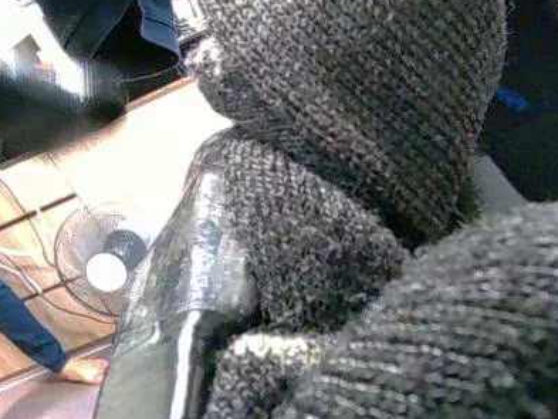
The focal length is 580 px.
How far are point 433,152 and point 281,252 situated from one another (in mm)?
19

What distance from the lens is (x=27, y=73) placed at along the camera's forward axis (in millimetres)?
210

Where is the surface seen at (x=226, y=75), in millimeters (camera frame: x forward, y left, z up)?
(61, 6, 14)

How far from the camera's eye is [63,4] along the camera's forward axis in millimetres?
543

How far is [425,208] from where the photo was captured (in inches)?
2.40

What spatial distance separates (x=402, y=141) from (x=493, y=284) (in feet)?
0.065

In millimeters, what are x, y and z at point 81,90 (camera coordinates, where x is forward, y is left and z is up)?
(210, 73, 44)

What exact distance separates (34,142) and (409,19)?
0.633 ft

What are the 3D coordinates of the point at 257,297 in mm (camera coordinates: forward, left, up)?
(61, 2, -9)

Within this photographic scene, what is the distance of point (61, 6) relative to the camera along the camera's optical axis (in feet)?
1.783

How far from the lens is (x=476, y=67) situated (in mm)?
59

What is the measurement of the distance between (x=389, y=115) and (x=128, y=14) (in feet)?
1.926

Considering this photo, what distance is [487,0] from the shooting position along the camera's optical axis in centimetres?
5.8

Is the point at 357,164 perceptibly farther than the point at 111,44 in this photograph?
No

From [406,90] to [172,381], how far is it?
0.043 meters

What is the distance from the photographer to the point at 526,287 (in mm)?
62

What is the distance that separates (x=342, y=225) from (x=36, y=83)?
0.186 metres

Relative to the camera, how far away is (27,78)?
209 mm

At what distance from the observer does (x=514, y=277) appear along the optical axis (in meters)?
0.063

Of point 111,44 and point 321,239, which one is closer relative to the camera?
point 321,239
